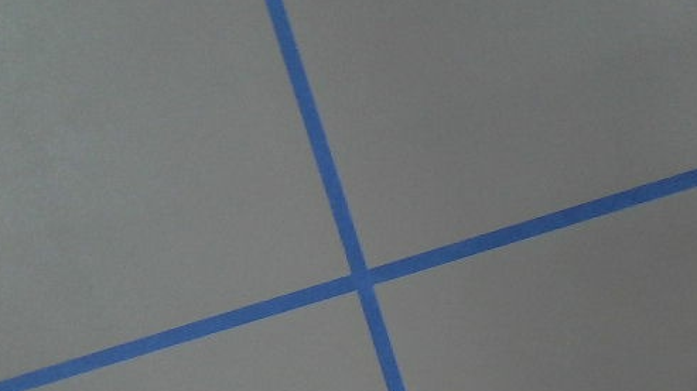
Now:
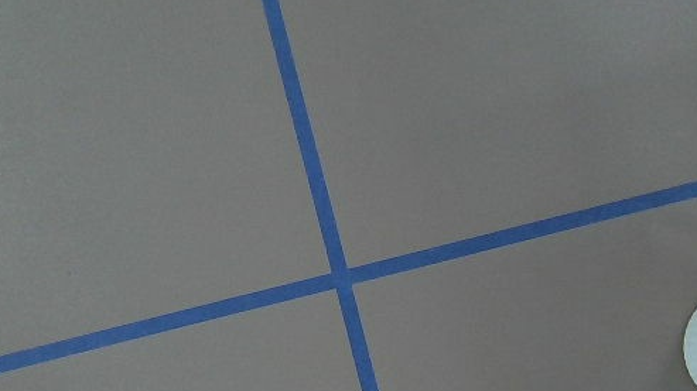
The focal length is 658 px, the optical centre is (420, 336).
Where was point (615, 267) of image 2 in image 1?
[656, 253]
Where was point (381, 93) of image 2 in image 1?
[395, 79]
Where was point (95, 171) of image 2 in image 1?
[108, 182]
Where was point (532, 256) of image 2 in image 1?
[564, 246]
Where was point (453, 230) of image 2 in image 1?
[477, 223]
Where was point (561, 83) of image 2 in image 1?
[592, 53]
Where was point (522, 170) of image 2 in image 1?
[550, 152]
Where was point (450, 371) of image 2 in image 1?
[480, 373]
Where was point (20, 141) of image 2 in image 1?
[32, 156]
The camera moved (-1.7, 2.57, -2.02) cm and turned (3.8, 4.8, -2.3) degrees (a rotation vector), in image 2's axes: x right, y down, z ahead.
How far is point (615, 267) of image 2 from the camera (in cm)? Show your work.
In image 1: (656, 253)
Lens distortion: small
With the camera's turn undone = (656, 253) rotated by (-3.8, -4.8, 2.3) degrees = (596, 307)
Parallax in y = 307 - 267 = 40 px
Pixels from centre = 307 - 336 = -29 px
Depth = (focal length · move down - pixels from centre · move ahead) / parallax = (658 · 2.57 - (-29) · (-2.02)) / 40 = (1691.06 - 58.58) / 40 = 1632.48 / 40 = 40.8 cm
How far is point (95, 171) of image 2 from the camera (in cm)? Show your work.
In image 1: (108, 182)
Lens distortion: small
With the camera's turn undone = (108, 182) rotated by (-3.8, -4.8, 2.3) degrees = (48, 208)
Parallax in x = 48 - 95 = -47 px
Pixels from centre = 48 - 420 = -372 px
Depth = (focal length · move right - pixels from centre · move ahead) / parallax = (658 · (-1.7) - (-372) · (-2.02)) / (-47) = (-1118.6 - 751.44) / (-47) = -1870.04 / (-47) = 39.8 cm
